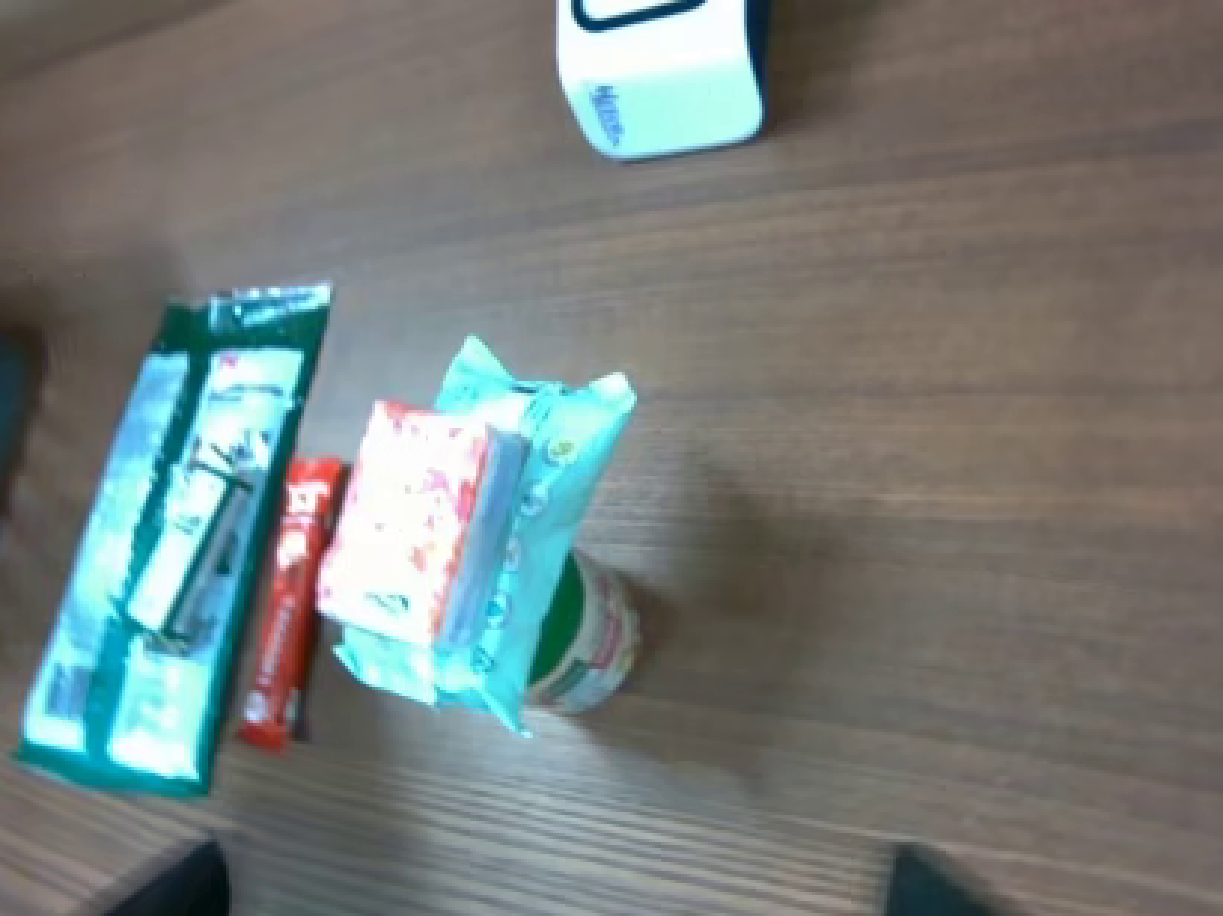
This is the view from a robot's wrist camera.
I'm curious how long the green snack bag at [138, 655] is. In the real world, the longest dimension of the green snack bag at [138, 655] is about 295 millimetres.
